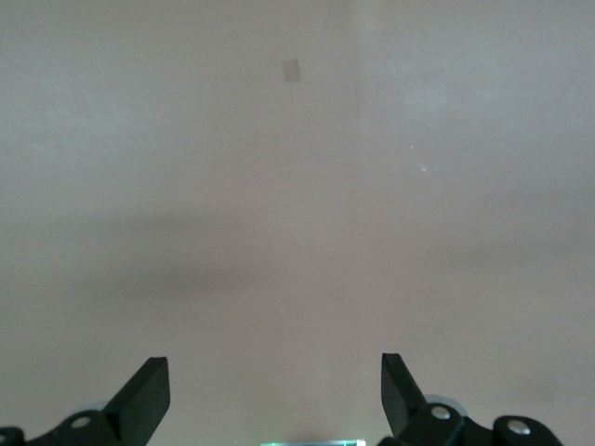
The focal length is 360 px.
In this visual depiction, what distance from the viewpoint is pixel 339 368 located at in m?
0.627

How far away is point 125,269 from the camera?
582 millimetres

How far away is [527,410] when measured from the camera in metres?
0.650

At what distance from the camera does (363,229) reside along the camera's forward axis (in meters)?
0.571

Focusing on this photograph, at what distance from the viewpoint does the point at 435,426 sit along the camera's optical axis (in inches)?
3.86

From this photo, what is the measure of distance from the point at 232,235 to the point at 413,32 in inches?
15.71

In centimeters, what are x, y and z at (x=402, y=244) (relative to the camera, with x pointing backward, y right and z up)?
(-57.8, 16.3, -2.9)

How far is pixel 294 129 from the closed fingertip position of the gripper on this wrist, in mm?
426

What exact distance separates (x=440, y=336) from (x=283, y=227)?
1.082 feet

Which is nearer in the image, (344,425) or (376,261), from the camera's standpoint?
(376,261)

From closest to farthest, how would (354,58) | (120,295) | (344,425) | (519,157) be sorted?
(354,58) < (519,157) < (120,295) < (344,425)

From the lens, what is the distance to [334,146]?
54.3 cm

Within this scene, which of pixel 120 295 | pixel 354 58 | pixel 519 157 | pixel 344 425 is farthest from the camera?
pixel 344 425

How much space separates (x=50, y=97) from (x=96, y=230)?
8.10 inches

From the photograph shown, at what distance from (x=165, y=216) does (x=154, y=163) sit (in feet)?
0.276

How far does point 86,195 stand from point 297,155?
13.10 inches

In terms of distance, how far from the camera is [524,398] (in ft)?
2.112

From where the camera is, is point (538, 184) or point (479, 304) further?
point (479, 304)

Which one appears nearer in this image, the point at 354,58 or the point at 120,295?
the point at 354,58

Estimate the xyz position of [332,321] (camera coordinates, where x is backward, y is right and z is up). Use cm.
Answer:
(-60.7, 5.4, -15.8)

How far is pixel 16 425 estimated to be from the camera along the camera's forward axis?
64.3 centimetres

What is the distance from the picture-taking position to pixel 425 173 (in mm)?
553

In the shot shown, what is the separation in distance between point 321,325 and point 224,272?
7.27 inches

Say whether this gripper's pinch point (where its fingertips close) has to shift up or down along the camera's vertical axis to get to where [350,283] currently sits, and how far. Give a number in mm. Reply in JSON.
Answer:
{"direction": "down", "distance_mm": 31}

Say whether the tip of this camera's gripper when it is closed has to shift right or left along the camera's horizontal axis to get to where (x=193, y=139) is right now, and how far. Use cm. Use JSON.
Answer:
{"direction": "left", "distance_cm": 14.9}

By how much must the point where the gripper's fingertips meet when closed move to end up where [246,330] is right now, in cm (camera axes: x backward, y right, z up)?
(-44.4, -8.0, -11.2)

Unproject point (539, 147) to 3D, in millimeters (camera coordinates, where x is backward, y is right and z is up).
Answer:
(-546, 366, 122)
